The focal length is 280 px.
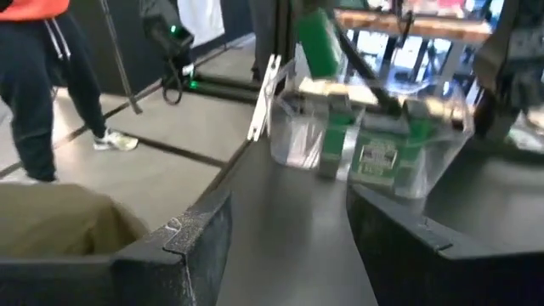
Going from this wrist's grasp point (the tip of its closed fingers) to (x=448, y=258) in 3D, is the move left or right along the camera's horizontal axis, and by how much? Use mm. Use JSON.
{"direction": "right", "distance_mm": 26}

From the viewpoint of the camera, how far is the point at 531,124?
46.1 cm

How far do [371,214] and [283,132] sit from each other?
0.303m

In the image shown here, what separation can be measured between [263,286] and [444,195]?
0.881 feet

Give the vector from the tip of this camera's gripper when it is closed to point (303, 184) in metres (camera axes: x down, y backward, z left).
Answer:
(0.028, -0.270, -0.036)

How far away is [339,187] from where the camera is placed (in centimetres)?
37.5

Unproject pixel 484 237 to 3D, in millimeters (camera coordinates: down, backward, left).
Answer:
(99, -311, -244)

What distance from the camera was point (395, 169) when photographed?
0.358 meters

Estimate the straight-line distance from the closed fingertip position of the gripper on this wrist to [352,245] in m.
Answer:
0.224

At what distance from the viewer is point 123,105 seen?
2301 mm

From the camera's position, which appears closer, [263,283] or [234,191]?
[263,283]

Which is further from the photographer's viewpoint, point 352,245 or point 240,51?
point 240,51

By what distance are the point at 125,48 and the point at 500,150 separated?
2501mm

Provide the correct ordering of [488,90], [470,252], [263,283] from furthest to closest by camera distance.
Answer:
[488,90]
[263,283]
[470,252]

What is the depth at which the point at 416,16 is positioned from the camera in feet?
4.284

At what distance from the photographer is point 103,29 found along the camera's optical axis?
81.55 inches

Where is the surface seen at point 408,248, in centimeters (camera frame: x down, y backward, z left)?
(2.4, -6.8, -3.4)

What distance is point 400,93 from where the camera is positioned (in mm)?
433

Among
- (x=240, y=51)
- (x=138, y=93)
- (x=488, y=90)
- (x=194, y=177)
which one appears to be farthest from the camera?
(x=240, y=51)

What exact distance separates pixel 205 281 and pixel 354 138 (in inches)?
12.35

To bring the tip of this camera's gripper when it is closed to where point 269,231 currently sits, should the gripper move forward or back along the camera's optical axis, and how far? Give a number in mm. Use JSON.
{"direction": "forward", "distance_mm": 206}

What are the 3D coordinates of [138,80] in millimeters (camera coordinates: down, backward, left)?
(-620, -2425, 1161)

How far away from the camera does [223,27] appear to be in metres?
3.255

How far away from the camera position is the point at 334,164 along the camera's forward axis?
1.257 ft

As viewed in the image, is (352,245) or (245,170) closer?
(352,245)

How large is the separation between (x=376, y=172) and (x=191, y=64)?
1.490 feet

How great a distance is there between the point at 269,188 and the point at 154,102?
227.3 centimetres
